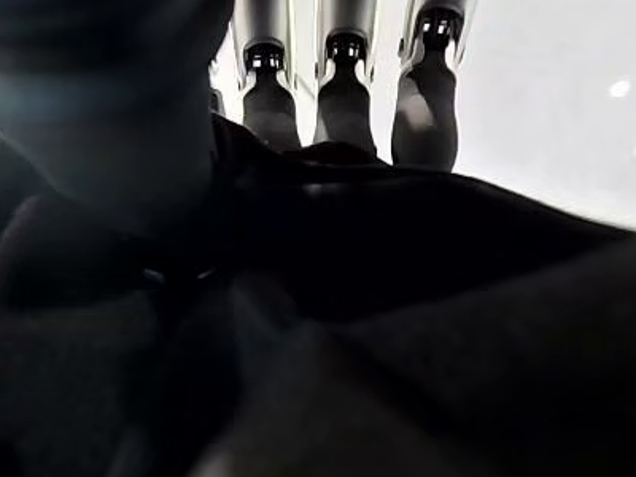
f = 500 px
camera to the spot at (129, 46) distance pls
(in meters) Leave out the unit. 0.053
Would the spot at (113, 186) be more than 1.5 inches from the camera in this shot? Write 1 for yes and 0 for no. 1
